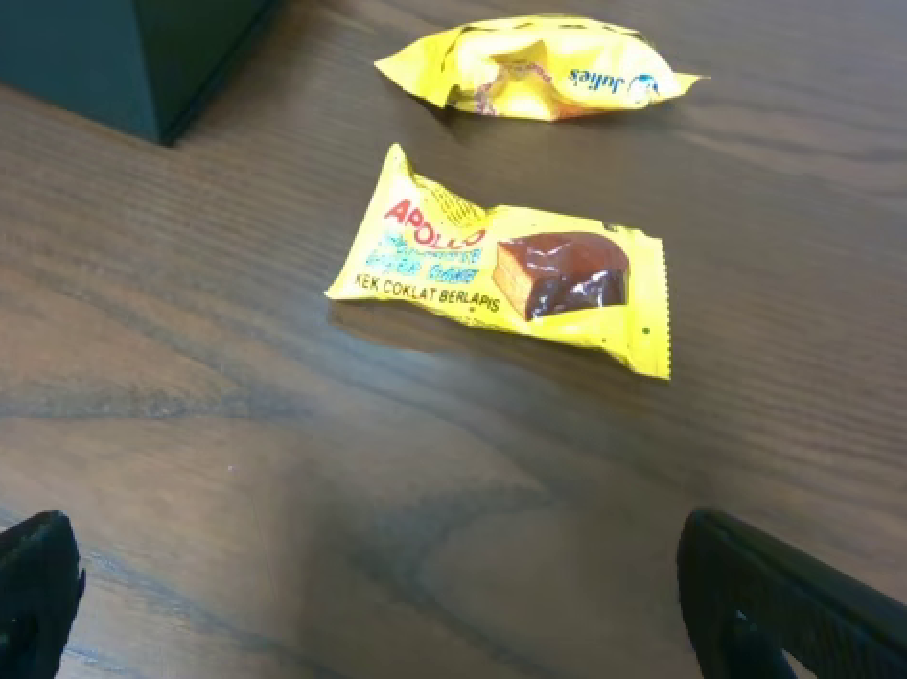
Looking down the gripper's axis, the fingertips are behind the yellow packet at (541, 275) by 4.4 in.
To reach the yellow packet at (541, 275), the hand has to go right.
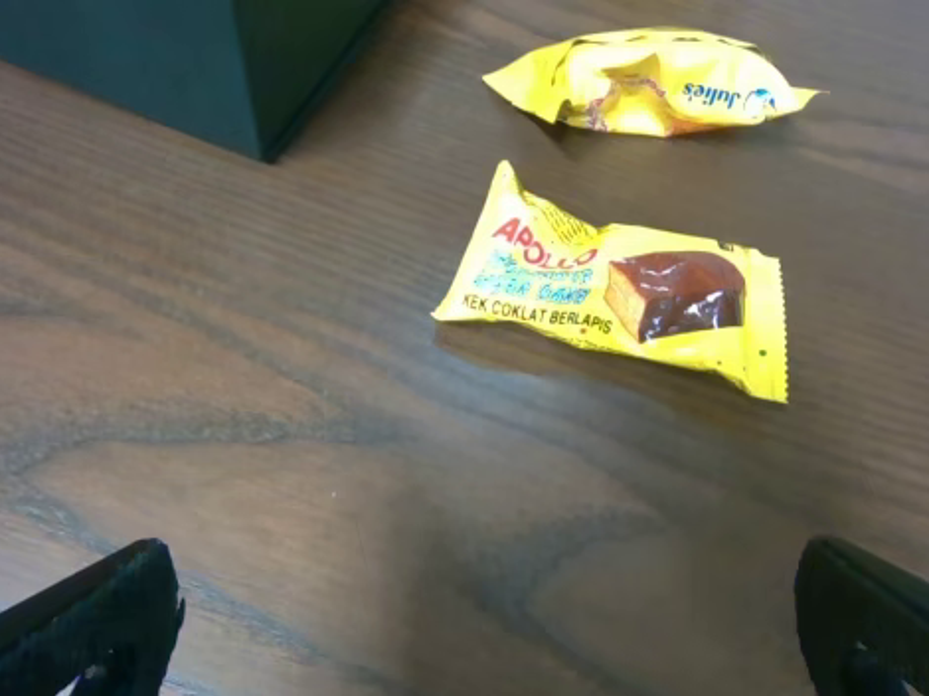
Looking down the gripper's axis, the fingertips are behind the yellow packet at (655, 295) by 4.4 in.
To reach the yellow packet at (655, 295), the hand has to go right.
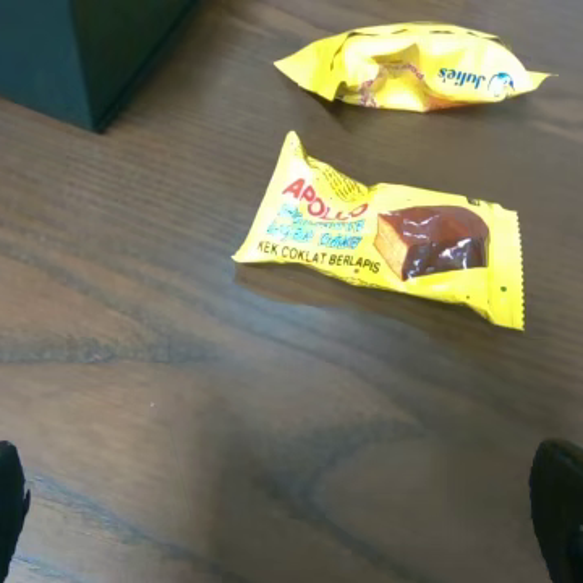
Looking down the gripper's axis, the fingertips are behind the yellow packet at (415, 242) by 4.4 in.
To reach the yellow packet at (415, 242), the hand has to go right.
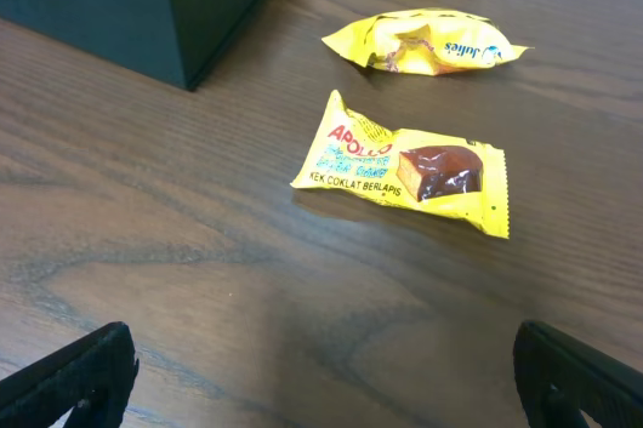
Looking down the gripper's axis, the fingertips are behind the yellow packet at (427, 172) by 4.4 in.
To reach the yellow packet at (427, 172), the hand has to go right.
